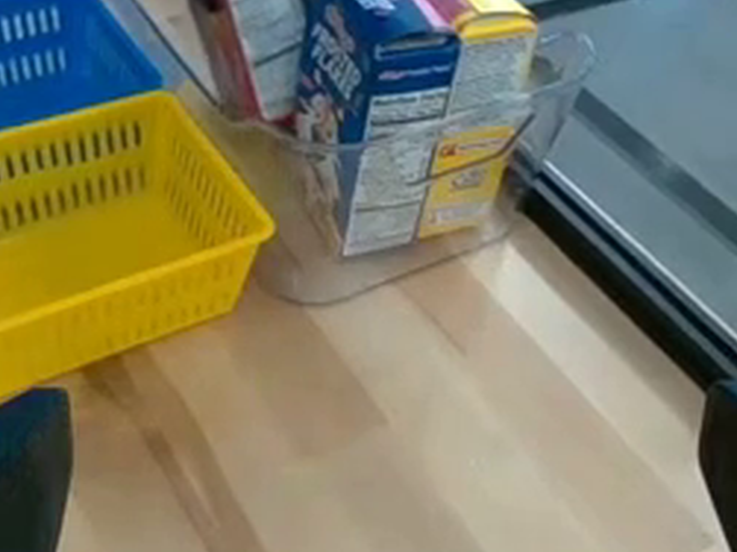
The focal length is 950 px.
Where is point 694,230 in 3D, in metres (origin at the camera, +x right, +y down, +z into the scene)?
(0.623, -0.087, 1.867)

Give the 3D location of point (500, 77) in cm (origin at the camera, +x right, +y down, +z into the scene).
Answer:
(5.7, -8.7, 42.2)

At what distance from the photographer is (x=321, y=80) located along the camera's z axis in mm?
437

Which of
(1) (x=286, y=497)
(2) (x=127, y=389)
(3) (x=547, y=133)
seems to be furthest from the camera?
(3) (x=547, y=133)

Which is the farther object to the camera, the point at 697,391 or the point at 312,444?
the point at 697,391

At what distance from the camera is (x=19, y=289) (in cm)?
43.3

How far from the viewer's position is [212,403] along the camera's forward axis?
408mm

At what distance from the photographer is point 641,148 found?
6.693 ft

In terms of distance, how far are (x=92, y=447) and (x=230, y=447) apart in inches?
2.21

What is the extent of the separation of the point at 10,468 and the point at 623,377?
0.392 meters

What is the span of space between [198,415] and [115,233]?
0.375 ft

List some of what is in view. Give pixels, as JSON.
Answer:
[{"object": "clear tub", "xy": [397, 233]}]

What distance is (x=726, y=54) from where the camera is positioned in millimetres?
2349

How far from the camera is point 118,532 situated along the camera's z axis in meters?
0.360

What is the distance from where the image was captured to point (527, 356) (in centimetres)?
44.8

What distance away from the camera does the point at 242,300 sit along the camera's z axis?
1.475 ft

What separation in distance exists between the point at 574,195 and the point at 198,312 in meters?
0.213
